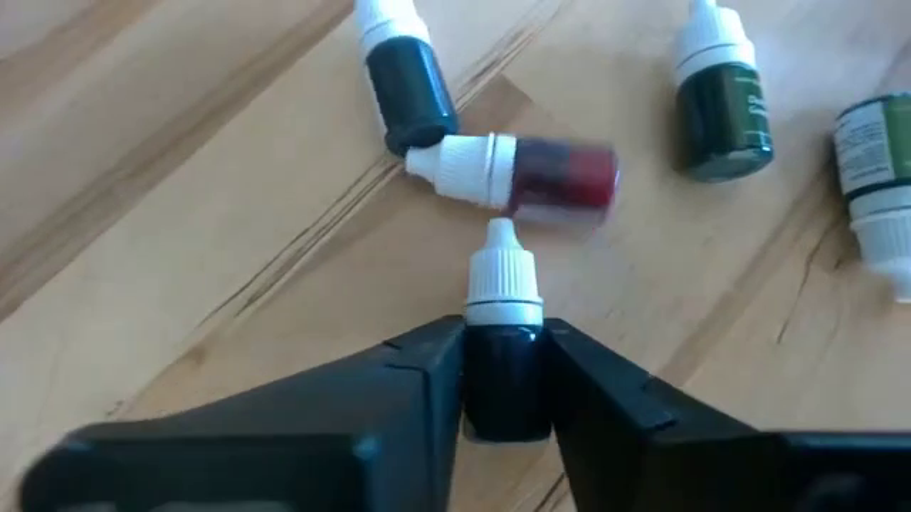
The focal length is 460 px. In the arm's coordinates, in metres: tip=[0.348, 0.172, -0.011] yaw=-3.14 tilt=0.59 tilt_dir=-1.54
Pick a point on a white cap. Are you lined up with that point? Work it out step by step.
White cap: at (504, 282)
Where the gripper would land: (509, 333)
Offset right in the image ≈ -0.002 m
Offset up in the image ≈ 0.009 m
Image right, in the arm's axes = (cos(yaw), sin(yaw)) = (cos(-3.14), sin(-3.14)) = (-1.000, -0.002)
Image up, in the arm's axes = (-sin(yaw), cos(yaw)) = (0.002, -1.000)
Move = offset right × image right + offset up × image up = -0.002 × (-1.000, -0.002) + 0.009 × (0.002, -1.000) = (0.002, -0.009) m
Target = tip + move = (0.348, 0.172) + (0.002, -0.009) = (0.350, 0.163) m
Length of the move = √(0.002² + (-0.009)²) = 0.009 m
Lined up (within 0.02 m)? 0.009 < 0.02, so yes
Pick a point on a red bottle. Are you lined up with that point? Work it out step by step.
Red bottle: at (548, 174)
Where the gripper would land: (509, 333)
Offset right in the image ≈ 0.008 m
Offset up in the image ≈ 0.034 m
Image right, in the arm's axes = (cos(yaw), sin(yaw)) = (cos(-3.14), sin(-3.14)) = (-1.000, -0.002)
Image up, in the arm's axes = (-sin(yaw), cos(yaw)) = (0.002, -1.000)
Move = offset right × image right + offset up × image up = 0.008 × (-1.000, -0.002) + 0.034 × (0.002, -1.000) = (-0.008, -0.034) m
Target = tip + move = (0.348, 0.172) + (-0.008, -0.034) = (0.340, 0.138) m
Length of the move = √((-0.008)² + (-0.034)²) = 0.035 m
Lined up (within 0.02 m)? 0.035 ≥ 0.02, so no
